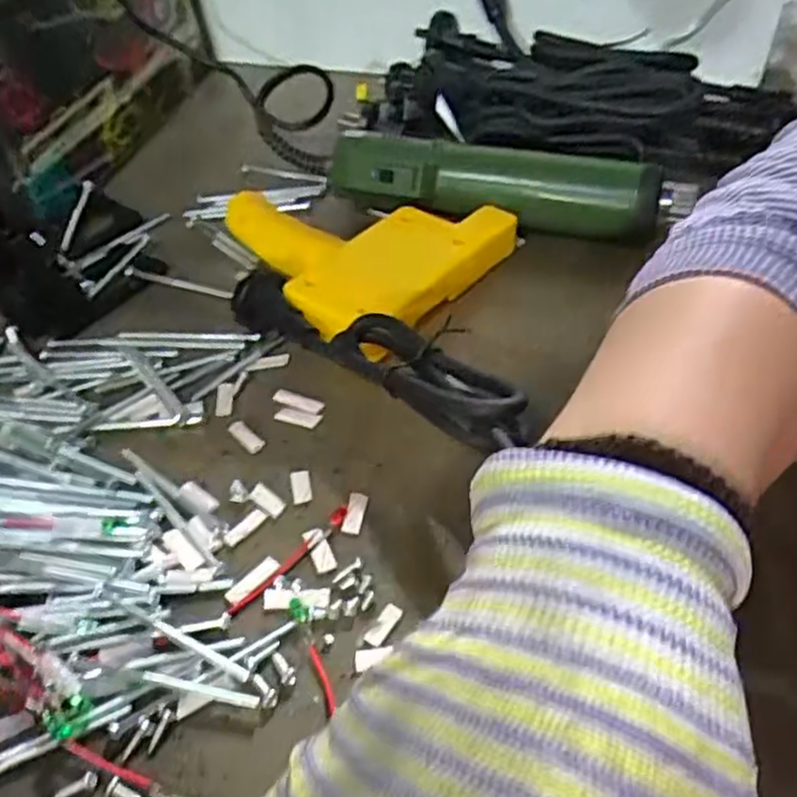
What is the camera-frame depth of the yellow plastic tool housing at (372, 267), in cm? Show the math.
Edge pixels: (227, 229), (516, 248)
Physical size across the view ≈ 16.2 cm
Size in the image = sqrt((516 - 227)^2 + (248 - 229)^2) = 290 px
Focal length ≈ 730 px
Depth = focal length * physical size / size in the image = 730 * 16.2 / 290 = 40.8 cm
